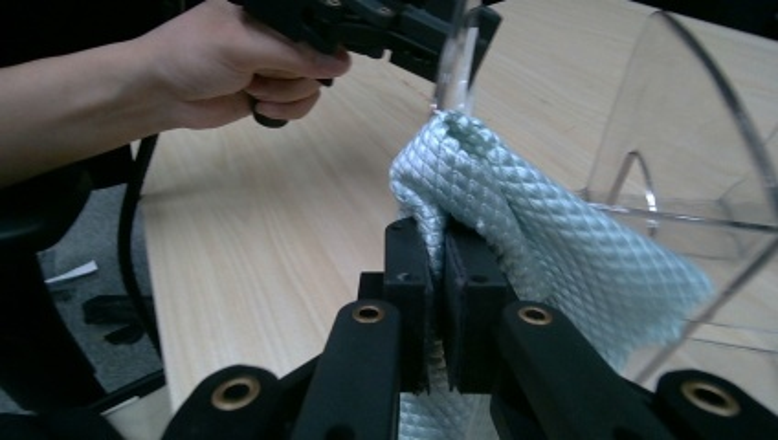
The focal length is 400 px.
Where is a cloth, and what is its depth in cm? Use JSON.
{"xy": [582, 264], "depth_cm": 9.0}
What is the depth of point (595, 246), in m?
0.09
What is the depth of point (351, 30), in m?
0.17
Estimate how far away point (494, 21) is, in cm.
20.3
